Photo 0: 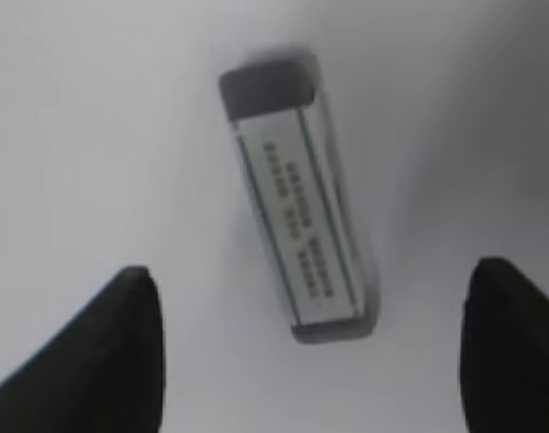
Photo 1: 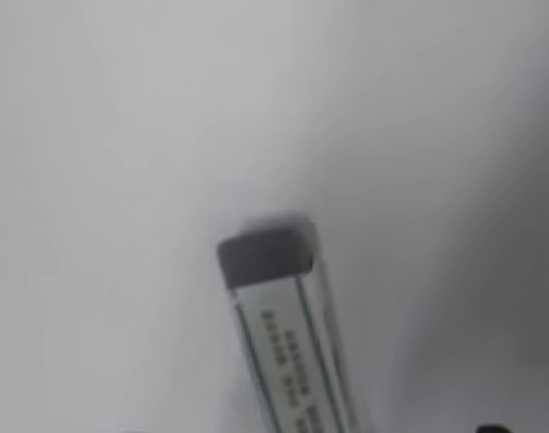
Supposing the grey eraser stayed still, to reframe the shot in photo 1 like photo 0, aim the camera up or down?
Down.
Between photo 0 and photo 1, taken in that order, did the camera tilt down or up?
Up.
